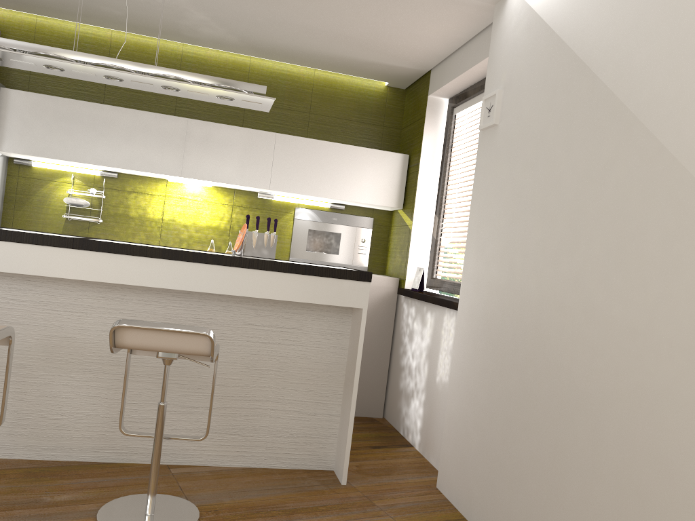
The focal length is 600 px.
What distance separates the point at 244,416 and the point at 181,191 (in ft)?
6.98

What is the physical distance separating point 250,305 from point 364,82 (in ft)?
8.37

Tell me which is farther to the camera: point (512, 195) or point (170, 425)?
point (170, 425)

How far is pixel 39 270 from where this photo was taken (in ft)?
9.21

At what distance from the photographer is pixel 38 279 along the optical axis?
2997mm

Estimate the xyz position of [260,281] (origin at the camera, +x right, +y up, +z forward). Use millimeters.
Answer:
(-438, -105, 3045)

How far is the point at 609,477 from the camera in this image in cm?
199

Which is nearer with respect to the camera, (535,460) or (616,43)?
(616,43)

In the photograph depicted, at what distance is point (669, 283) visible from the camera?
72.2 inches

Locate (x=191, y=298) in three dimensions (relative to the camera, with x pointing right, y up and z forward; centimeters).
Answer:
(-82, -20, 317)

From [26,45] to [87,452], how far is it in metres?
2.08

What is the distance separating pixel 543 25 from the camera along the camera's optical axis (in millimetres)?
2762

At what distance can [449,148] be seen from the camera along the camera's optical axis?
4482mm

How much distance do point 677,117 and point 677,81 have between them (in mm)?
119

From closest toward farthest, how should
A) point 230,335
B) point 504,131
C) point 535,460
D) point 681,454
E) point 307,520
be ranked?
point 681,454 < point 535,460 < point 307,520 < point 504,131 < point 230,335

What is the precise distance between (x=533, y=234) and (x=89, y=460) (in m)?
2.46

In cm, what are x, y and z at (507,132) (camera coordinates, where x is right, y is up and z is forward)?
(79, 63, 298)

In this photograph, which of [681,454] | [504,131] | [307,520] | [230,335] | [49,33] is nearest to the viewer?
[681,454]

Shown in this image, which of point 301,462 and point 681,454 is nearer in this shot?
point 681,454

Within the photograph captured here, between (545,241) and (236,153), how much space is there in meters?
2.63

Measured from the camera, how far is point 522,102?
286 cm

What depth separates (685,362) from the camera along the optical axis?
5.72 ft

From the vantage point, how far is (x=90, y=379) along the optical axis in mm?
3068
